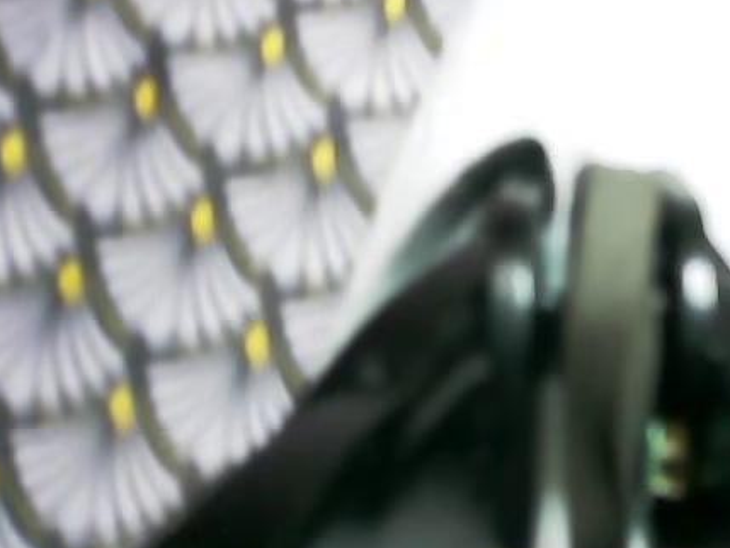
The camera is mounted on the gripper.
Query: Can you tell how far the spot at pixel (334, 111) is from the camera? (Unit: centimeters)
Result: roughly 20.4 centimeters
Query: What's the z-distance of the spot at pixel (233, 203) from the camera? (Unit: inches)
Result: roughly 8.0 inches
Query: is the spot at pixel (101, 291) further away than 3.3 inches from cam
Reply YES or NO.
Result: YES
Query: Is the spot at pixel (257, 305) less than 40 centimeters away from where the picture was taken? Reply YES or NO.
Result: YES
